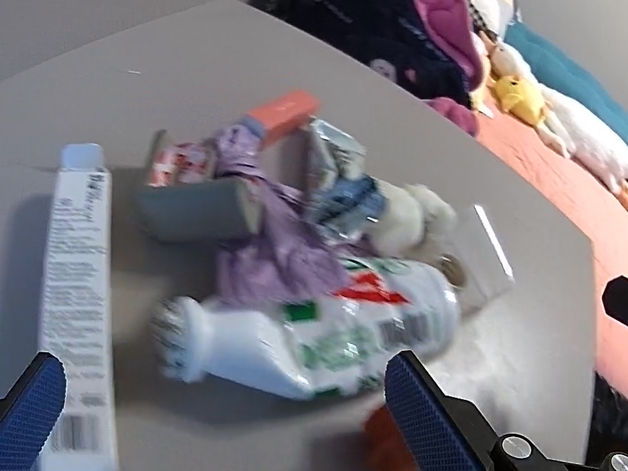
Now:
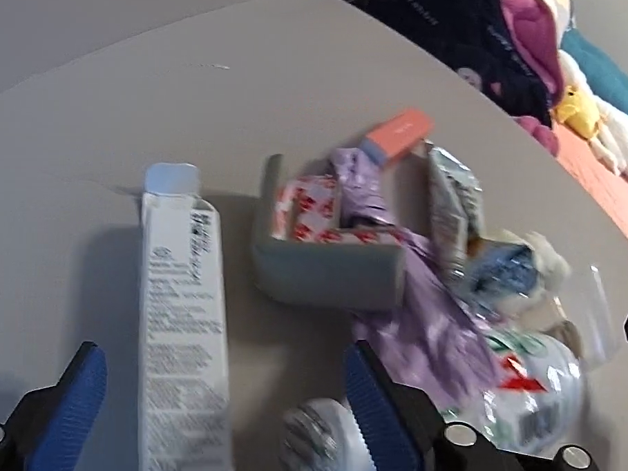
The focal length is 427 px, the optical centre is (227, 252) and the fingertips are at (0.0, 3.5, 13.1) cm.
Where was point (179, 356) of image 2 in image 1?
[72, 270]
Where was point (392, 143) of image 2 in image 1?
[271, 118]
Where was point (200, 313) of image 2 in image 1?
[90, 241]
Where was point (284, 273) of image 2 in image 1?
[157, 212]
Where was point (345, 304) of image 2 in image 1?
[207, 234]
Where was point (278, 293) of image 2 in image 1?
[159, 232]
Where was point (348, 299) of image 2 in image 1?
[208, 228]
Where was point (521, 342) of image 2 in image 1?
[383, 264]
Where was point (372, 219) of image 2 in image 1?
[241, 173]
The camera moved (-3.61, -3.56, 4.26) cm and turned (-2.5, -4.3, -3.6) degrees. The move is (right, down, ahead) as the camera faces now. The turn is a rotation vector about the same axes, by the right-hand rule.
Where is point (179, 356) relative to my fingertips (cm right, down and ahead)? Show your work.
In image 1: (72, 270)
Lens distortion: small
Without the rotation = (72, 270) rotated by (2.5, 4.3, 3.6) degrees = (107, 243)
Parallax in y = 243 − 356 = -113 px
Pixels from centre = 243 − 252 = -9 px
Depth = (focal length × move down − pixels from centre × move ahead) ÷ parallax = (427 × (-3.56) − (-9) × 4.26) ÷ (-113) = (-1520.12 − (-38.34)) ÷ (-113) = -1481.78 ÷ (-113) = 13.1 cm
Right of the camera = (x − centre x) × depth ÷ focal length = (179 − 227) × 13.1 ÷ 427 = -1.5 cm
Down from the camera = (y − centre y) × depth ÷ focal length = (356 − 252) × 13.1 ÷ 427 = 3.2 cm
From the fingertips = (right, down, depth) − fingertips = (-1.5, 3.2, 13.1) − (0.0, 3.5, 13.1) = (-1.5, -0.3, 0.0) cm
Between the fingers? yes
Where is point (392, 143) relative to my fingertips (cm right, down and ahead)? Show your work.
In image 1: (271, 118)
Lens distortion: too large to triangulate
Depth ≈ 21.8 cm
Right of the camera ≈ 9.1 cm
Down from the camera ≈ -6.0 cm
From the fingertips = (right, down, depth) − fingertips = (9.1, -6.0, 21.8) − (0.0, 3.5, 13.1) = (9.1, -9.5, 8.7) cm
Between the fingers? no
